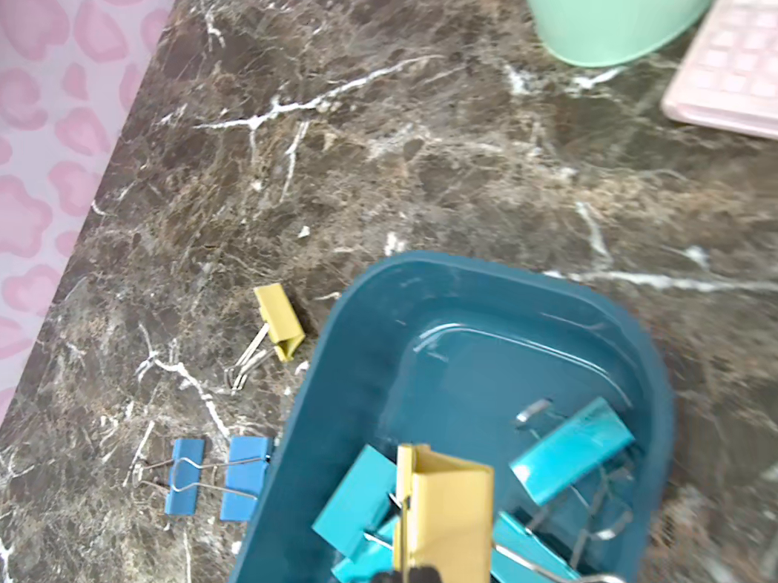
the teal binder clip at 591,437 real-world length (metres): 0.050
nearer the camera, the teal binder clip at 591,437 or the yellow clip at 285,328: teal binder clip
